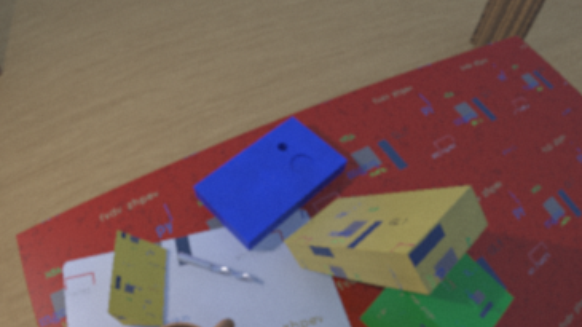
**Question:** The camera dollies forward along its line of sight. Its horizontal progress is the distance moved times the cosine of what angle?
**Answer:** 54 deg

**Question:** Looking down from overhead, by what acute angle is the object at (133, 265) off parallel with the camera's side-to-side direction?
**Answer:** 86 deg

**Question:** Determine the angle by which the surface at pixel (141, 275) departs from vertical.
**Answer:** 43 deg

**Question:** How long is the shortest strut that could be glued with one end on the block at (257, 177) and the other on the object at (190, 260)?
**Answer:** 3.3cm

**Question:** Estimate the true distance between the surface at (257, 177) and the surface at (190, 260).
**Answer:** 14.9cm

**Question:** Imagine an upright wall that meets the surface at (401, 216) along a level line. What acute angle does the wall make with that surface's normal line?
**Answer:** 56 deg

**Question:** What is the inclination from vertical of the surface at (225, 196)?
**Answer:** 90 deg

